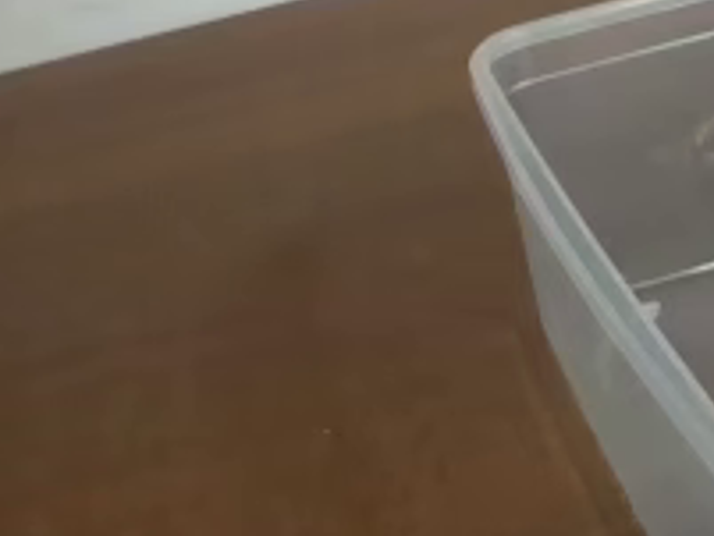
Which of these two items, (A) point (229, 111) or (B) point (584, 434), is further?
(A) point (229, 111)

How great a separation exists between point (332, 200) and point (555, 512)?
0.582 feet

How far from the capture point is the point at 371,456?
0.342 meters

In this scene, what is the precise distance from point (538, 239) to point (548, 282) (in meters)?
0.022

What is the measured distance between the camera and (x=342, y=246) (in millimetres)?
427

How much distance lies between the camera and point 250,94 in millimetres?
539

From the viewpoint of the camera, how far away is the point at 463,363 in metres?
0.367

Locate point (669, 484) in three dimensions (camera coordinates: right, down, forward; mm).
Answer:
(64, 44, 245)

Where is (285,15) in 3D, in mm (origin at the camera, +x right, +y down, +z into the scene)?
(-38, -134, 603)

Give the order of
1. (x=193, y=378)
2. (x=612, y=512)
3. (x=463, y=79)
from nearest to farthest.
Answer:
(x=612, y=512) → (x=193, y=378) → (x=463, y=79)

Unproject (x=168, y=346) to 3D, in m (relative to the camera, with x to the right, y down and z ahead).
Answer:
(-0.065, 0.026, 0.401)

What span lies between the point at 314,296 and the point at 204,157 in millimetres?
121

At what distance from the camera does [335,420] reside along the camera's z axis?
35.7cm

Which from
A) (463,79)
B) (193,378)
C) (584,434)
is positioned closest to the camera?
(584,434)

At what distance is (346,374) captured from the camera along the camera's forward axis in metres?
0.372

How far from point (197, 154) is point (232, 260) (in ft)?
0.278

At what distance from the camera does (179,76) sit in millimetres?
566

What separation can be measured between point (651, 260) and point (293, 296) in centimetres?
12.3

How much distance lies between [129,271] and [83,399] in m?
0.068

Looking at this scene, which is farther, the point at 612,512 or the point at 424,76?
the point at 424,76

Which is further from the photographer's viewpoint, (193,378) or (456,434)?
(193,378)

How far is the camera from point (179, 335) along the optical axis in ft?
1.322

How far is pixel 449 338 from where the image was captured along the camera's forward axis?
0.377 meters
